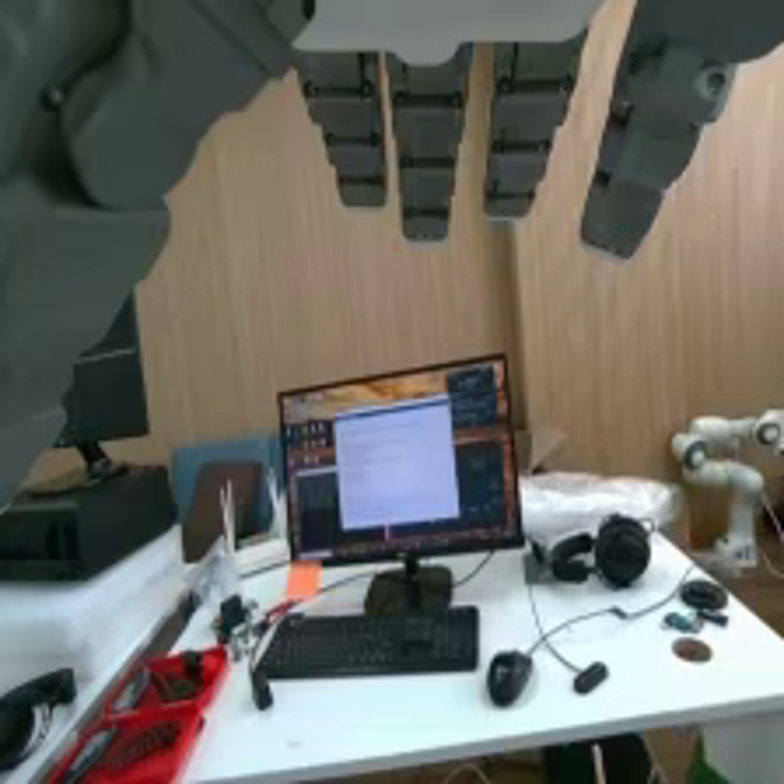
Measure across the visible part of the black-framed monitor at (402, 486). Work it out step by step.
Actual size: about 50.8 cm
Edges: (289, 498), (515, 475)
Size in the image = sqrt((515 - 289)^2 + (498 - 475)^2) = 227 px
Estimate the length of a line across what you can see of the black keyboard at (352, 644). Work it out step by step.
Actual size: about 41.9 cm
Edges: (267, 649), (476, 638)
Size in the image = sqrt((476 - 267)^2 + (649 - 638)^2) = 209 px
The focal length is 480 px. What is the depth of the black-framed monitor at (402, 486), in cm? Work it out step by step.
Distance = focal length * actual size / size in the image = 480 * 50.8 / 227 = 107.4 cm
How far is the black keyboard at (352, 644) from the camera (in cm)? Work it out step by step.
Distance = focal length * actual size / size in the image = 480 * 41.9 / 209 = 96.2 cm
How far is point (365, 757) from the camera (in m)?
0.71
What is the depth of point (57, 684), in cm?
91.2
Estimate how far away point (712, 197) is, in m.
2.39
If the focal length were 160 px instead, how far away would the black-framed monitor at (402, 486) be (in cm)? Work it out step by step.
Distance = focal length * actual size / size in the image = 160 * 50.8 / 227 = 35.8 cm
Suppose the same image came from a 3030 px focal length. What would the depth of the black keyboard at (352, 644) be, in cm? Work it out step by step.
Distance = focal length * actual size / size in the image = 3030 * 41.9 / 209 = 607.4 cm
